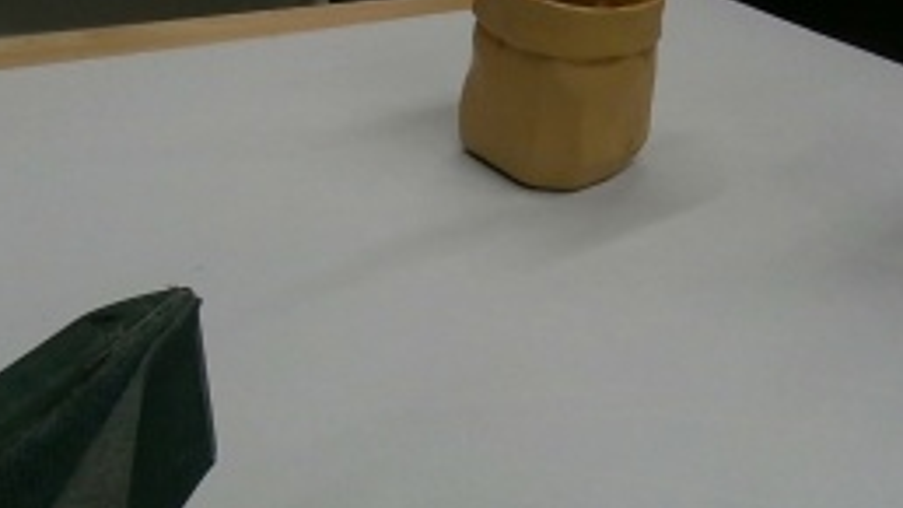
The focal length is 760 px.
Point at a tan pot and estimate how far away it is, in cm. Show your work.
Position in the image: (558, 85)
Opposite edges: (469, 64), (653, 87)
Size in the image = √((653 - 469)² + (87 - 64)²) = 185 px
Physical size ≈ 7.7 cm
Depth = focal length · physical size / size in the image = 760 · 7.7 / 185 = 31.6 cm
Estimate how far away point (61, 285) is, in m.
0.232
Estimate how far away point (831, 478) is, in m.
0.210
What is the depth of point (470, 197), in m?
0.310
